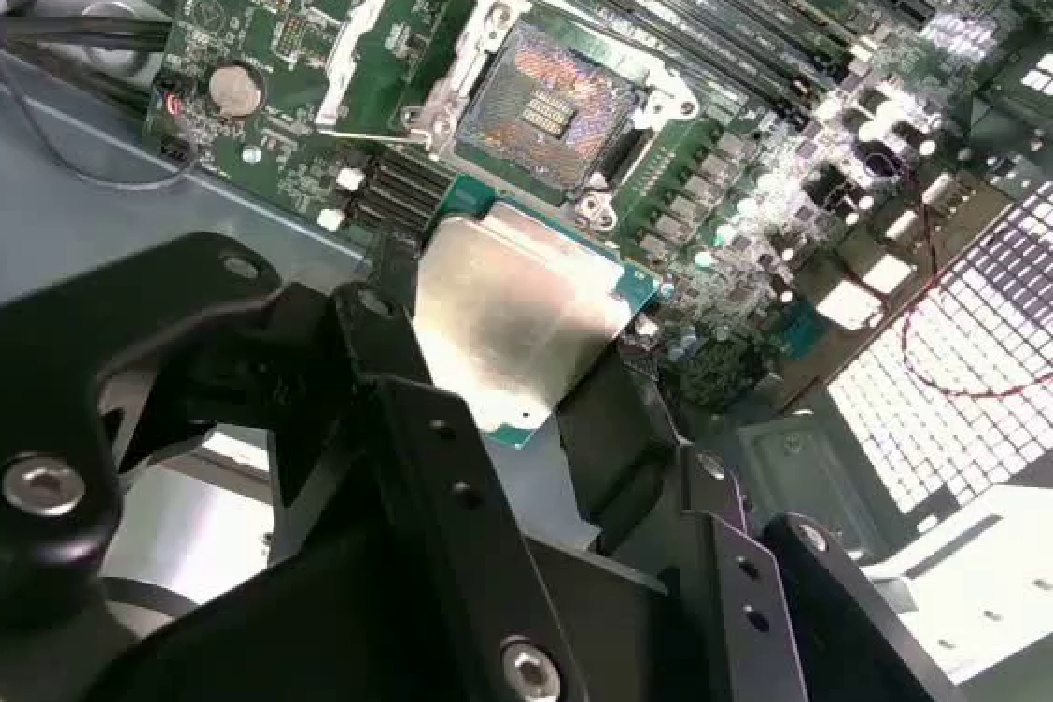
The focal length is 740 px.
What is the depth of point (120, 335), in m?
0.082
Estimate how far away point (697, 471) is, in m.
0.120
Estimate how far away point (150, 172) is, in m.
0.296
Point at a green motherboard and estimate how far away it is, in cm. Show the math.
Pixel: (710, 94)
Opposite edges: (202, 159), (968, 159)
Apparent span = 968 - 202 = 766 px
True span ~ 31.0 cm
Depth = focal length * true span / apparent span = 740 * 31.0 / 766 = 29.9 cm
